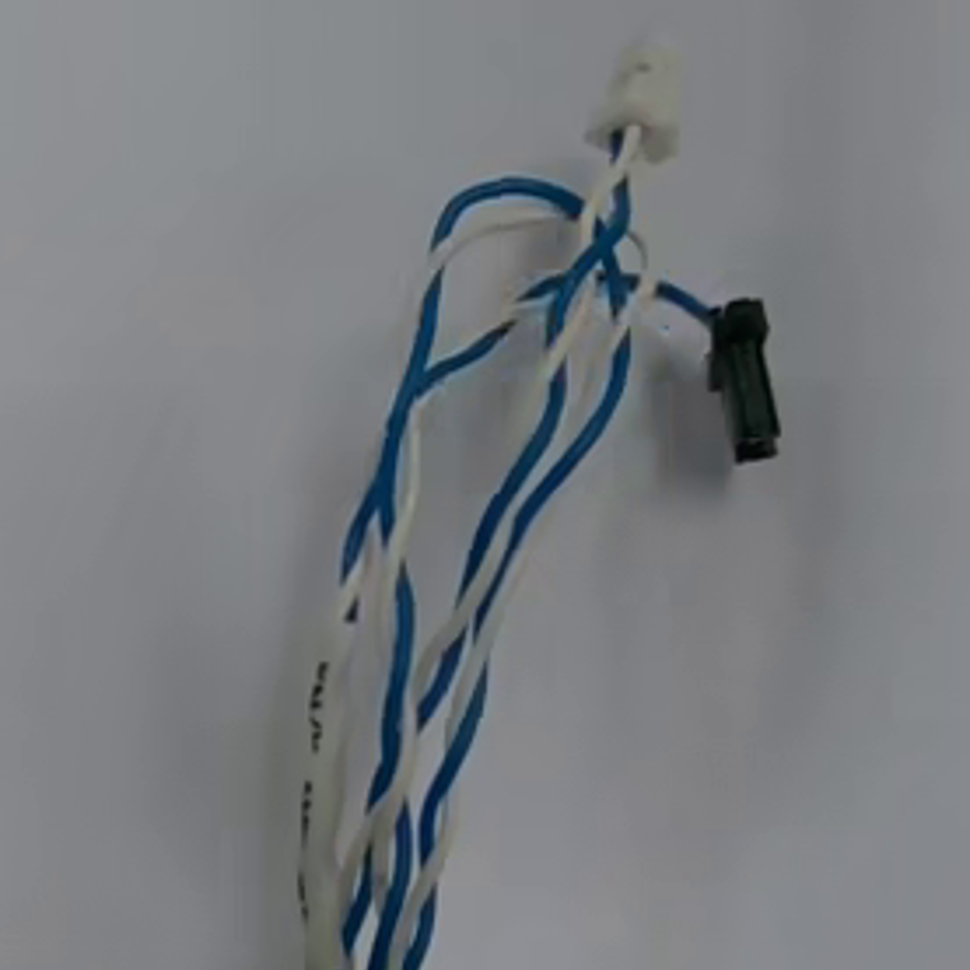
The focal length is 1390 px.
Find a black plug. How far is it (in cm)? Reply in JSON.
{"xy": [737, 337], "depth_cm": 11.6}
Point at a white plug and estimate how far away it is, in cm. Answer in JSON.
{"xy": [649, 89], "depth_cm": 11.5}
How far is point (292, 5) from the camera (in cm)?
11.5
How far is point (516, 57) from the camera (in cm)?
11.5
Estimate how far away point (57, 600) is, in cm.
12.8
